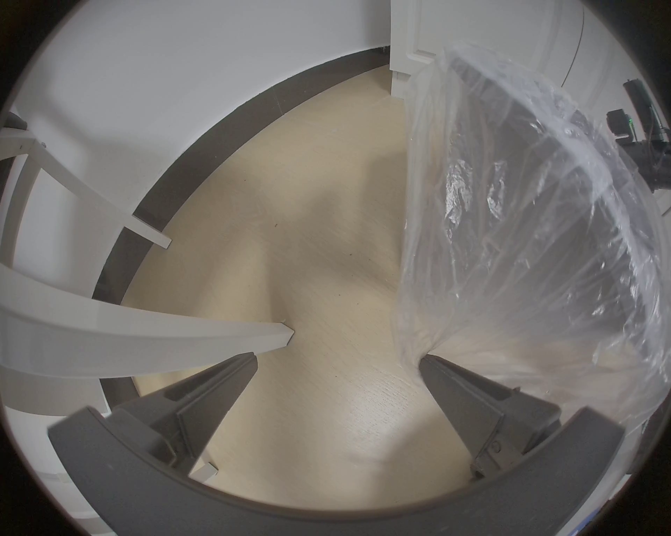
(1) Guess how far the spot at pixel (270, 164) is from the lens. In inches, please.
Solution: 14.1
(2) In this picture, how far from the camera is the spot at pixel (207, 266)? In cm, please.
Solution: 30.0
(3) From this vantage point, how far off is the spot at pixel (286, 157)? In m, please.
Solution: 0.357
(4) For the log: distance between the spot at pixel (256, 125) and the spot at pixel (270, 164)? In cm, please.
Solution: 17.0
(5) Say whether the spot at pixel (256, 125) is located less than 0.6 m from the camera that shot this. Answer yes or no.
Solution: Yes
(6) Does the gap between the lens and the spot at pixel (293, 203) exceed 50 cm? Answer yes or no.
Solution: No
